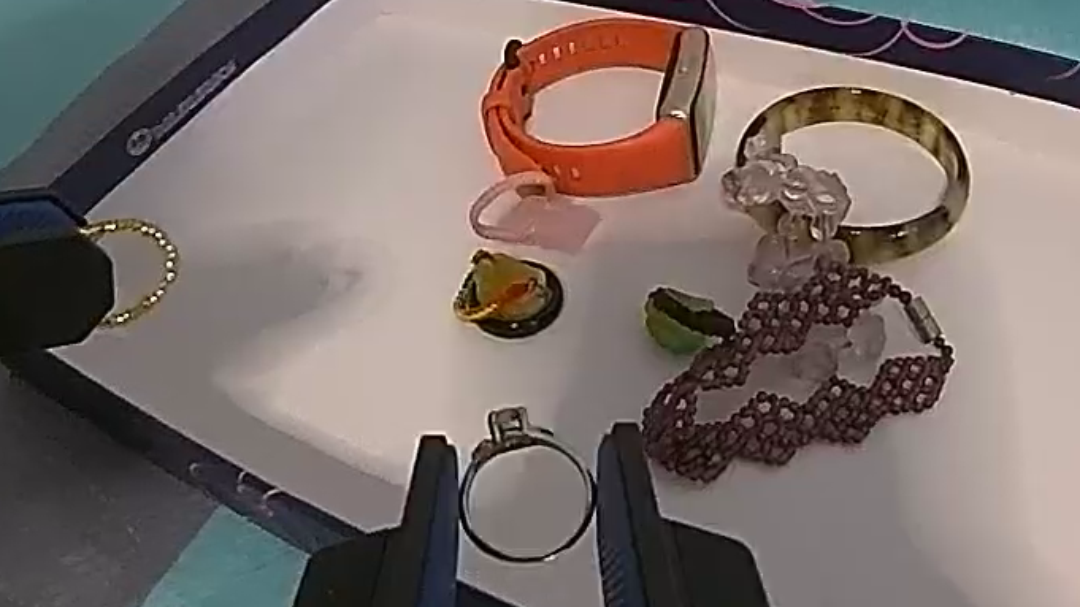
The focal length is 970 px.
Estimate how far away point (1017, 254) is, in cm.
21.8
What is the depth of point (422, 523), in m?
0.10
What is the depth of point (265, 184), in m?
0.28
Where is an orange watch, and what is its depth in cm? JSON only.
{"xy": [660, 154], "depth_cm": 24.3}
